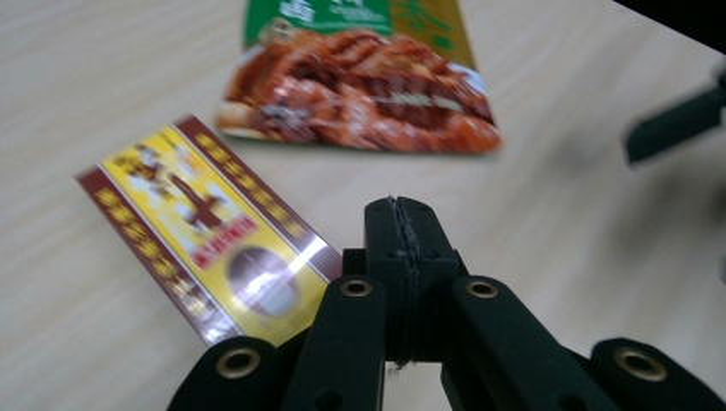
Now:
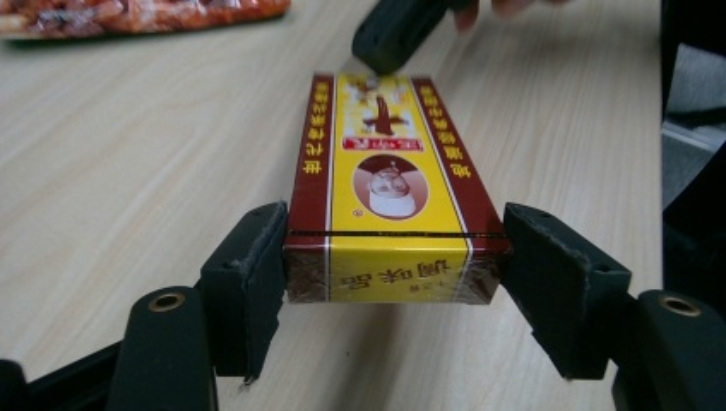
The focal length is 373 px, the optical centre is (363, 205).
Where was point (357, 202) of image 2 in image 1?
moved
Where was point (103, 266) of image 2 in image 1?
out of view
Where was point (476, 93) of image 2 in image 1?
[705, 313]
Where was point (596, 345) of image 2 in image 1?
on the gripper
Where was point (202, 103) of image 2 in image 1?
hidden
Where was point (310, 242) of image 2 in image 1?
moved
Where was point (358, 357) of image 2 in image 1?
out of view
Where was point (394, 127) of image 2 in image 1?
moved
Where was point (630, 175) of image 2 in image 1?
out of view
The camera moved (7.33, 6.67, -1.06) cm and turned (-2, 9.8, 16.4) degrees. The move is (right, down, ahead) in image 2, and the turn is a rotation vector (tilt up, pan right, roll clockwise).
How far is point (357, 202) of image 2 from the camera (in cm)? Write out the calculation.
Match in image 1: it moved, so can't triangulate
Depth ≈ 8.8 cm
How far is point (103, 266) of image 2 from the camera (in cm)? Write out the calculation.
Match in image 1: out of view, so can't triangulate
Depth ≈ 14.6 cm
